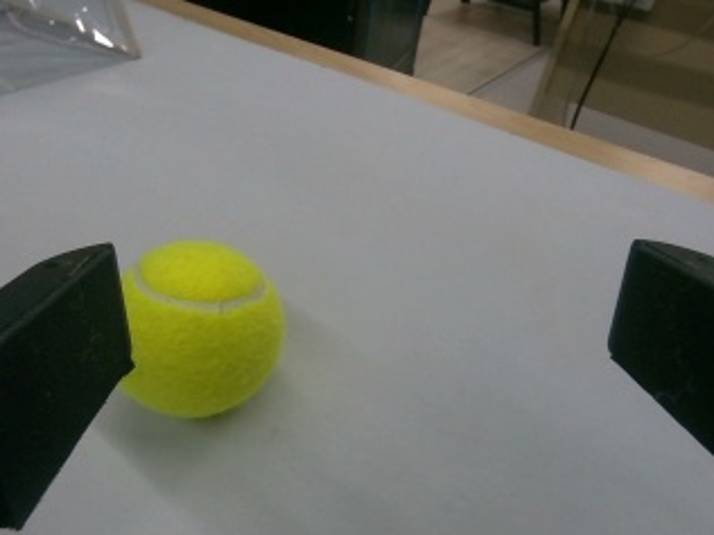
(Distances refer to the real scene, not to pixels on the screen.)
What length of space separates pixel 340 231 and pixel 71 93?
0.278 metres

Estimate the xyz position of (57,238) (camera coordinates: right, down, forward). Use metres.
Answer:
(-0.166, -0.016, 0.264)

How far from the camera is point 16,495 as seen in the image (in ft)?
0.193

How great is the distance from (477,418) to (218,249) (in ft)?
0.412

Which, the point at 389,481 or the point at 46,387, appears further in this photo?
the point at 389,481

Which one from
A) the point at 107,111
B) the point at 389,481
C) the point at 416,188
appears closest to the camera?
the point at 389,481

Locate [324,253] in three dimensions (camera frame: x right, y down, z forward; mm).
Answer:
(-19, -8, 279)

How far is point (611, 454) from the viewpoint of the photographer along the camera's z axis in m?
0.198

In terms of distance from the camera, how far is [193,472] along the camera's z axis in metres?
0.176

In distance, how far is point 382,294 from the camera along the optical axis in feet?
0.845

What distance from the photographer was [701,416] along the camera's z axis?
75 mm

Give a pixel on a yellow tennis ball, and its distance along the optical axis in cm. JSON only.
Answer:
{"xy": [199, 330], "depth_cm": 15.6}

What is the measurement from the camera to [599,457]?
0.197m

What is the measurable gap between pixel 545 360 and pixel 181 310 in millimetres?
166

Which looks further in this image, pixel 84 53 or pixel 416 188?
pixel 84 53

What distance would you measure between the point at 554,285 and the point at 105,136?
32.1 cm

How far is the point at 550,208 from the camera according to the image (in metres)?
0.338

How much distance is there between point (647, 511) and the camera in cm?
18.3
